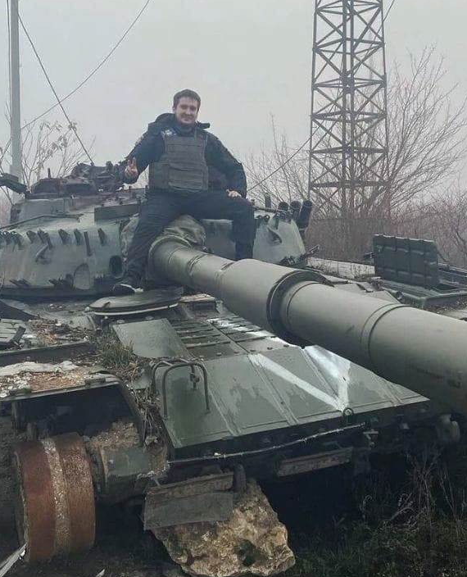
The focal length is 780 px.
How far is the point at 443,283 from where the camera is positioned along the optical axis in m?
7.06

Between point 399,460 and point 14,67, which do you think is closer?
point 399,460

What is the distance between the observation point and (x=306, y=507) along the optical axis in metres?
5.40

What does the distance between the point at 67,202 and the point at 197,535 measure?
4.36 metres

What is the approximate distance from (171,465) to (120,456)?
33cm

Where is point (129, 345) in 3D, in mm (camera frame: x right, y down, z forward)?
(-670, 365, 5128)

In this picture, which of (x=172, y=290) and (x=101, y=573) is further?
(x=172, y=290)

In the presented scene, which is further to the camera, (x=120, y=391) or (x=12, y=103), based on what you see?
(x=12, y=103)

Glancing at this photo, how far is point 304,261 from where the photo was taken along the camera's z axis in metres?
7.64

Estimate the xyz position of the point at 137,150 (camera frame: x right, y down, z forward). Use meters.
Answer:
(-0.79, -1.13, 6.34)

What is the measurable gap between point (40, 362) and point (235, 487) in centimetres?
139

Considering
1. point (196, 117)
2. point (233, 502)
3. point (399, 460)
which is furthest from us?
point (196, 117)

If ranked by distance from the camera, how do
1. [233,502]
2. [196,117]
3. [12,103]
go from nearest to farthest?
[233,502]
[196,117]
[12,103]

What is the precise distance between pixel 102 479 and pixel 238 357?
45.3 inches

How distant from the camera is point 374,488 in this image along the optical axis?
5.22 meters

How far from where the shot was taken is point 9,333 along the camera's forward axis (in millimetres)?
5501

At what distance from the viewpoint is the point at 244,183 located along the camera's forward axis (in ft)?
23.6

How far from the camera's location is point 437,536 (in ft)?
15.4

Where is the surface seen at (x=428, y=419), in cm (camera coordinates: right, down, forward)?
(119, 79, 482)

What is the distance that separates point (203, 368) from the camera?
4.55 meters

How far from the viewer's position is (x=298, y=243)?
7.64m

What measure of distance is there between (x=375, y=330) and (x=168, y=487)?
6.53ft

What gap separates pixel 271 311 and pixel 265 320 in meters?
0.09
